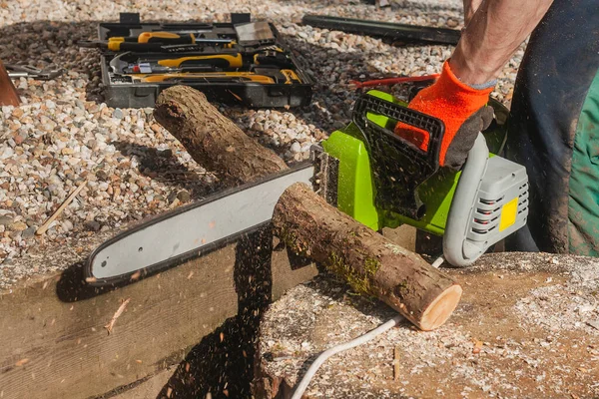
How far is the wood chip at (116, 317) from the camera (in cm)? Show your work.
Opposite edges: (129, 297), (108, 334)
Physical size ≈ 14.0 cm
Apparent size = √((129 − 108)² + (334 − 297)²) = 43 px
Focal length ≈ 720 px
Distance = focal length × physical size / apparent size = 720 × 14.0 / 43 = 234.4 cm
